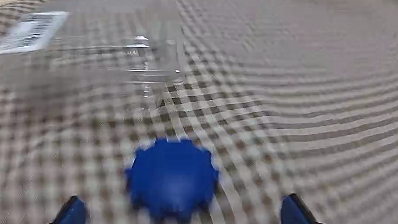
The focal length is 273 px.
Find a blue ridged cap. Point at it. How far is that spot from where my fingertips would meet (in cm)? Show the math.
Where the fingertips would meet: at (179, 198), depth: about 13.1 cm
Blue ridged cap: at (172, 182), depth: about 14.4 cm
Ahead = object depth - fingertip depth = 14.4 - 13.1 = 1.3 cm
Right of the fingertips: about -0.4 cm
Down from the fingertips: about -0.6 cm
Distance = sqrt(ahead^2 + right^2 + down^2) = sqrt(1.3^2 + (-0.4)^2 + (-0.6)^2) = 1.5 cm
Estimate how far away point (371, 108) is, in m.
0.226
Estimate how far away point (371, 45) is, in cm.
31.8
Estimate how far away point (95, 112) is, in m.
0.188
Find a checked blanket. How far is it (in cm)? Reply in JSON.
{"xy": [317, 112], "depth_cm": 21.3}
